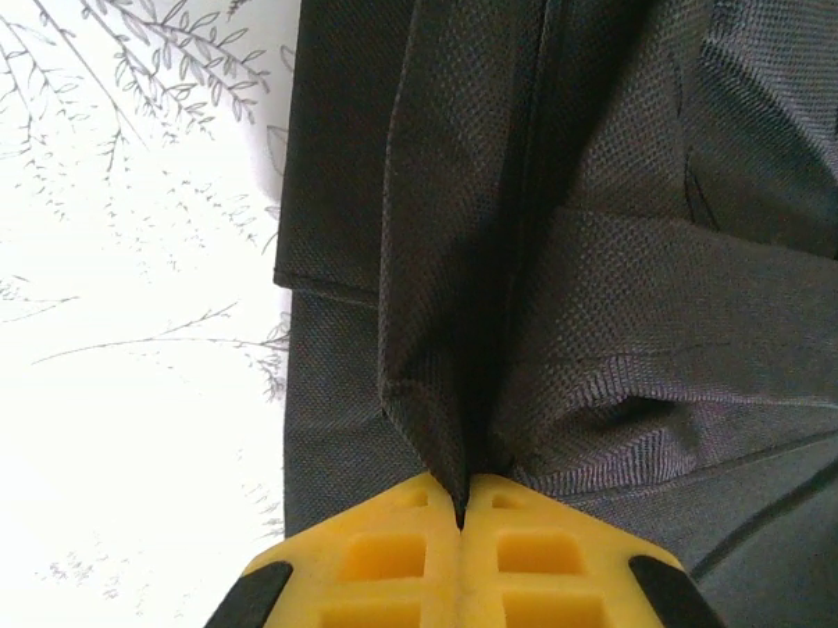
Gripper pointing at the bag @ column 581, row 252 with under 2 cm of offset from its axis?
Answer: nope
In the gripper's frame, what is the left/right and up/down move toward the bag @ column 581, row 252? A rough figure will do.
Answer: 2 cm right, 4 cm up
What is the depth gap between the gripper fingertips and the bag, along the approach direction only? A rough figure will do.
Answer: 3 cm
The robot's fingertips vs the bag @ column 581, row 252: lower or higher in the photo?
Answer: lower
